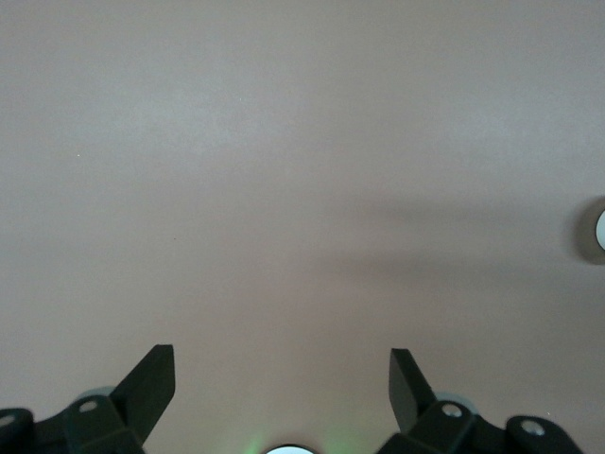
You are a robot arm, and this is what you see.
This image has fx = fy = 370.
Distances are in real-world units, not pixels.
Distance (the point at (219, 197), the point at (274, 324)) ... 24.3 centimetres
distance between the point at (134, 144) and the point at (332, 214) ... 34.4 centimetres
camera-to-point at (219, 197) distance ... 61.0 centimetres
